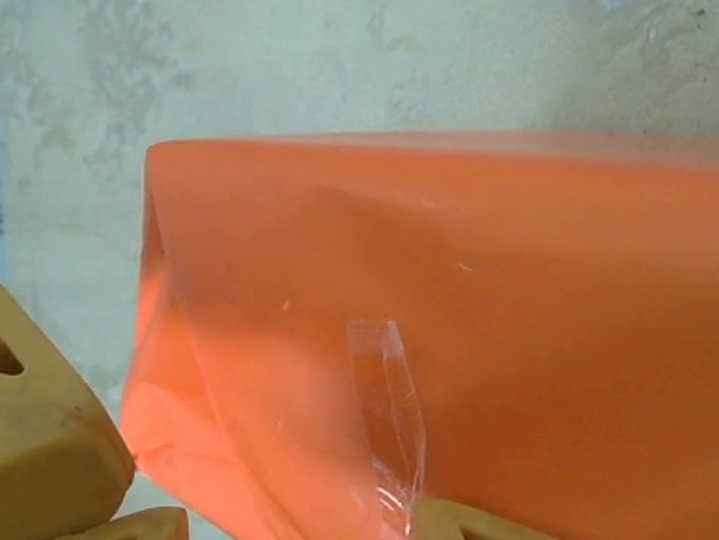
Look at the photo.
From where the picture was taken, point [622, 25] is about 226 millimeters away.
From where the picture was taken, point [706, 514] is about 71 millimeters away.
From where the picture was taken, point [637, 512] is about 76 millimeters away.
